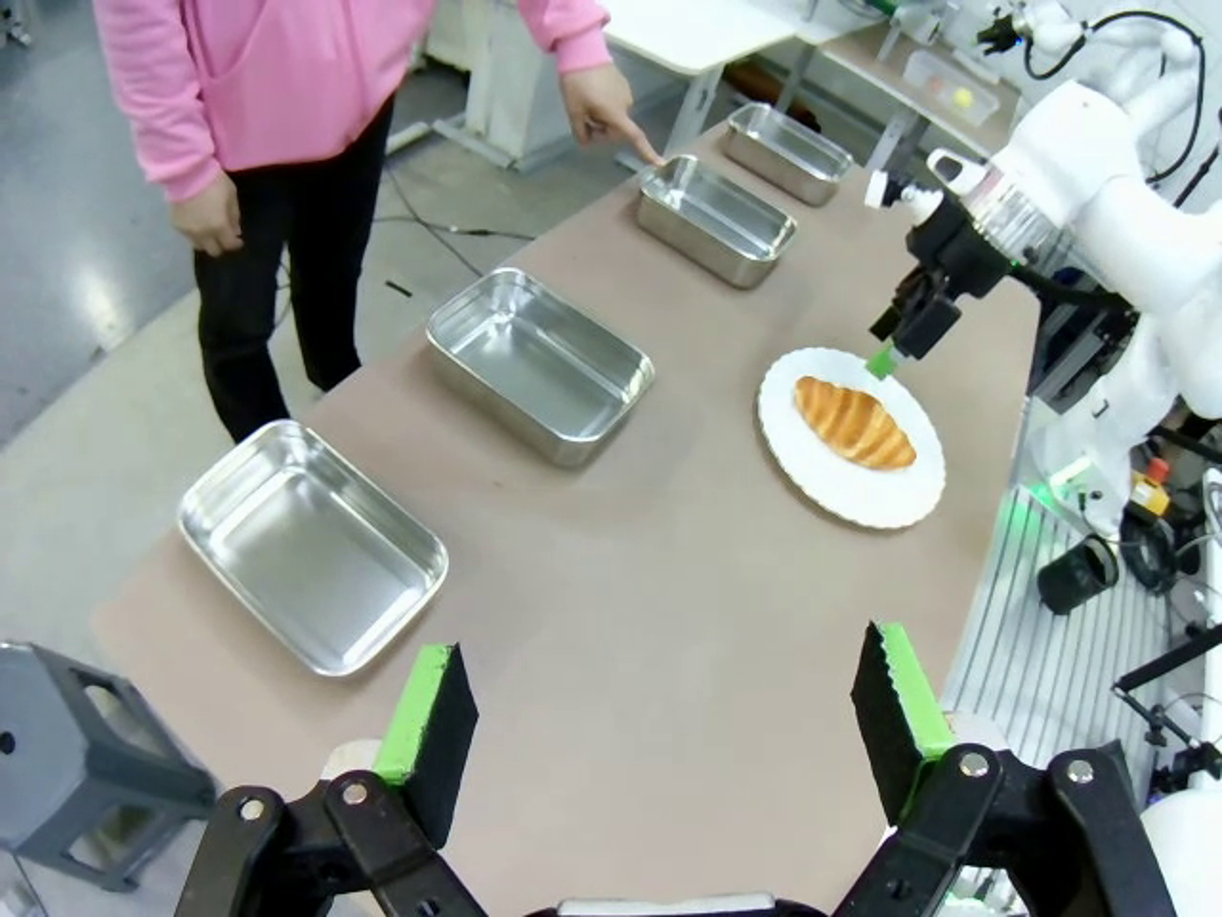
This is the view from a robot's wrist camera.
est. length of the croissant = 13 cm
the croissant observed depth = 68 cm
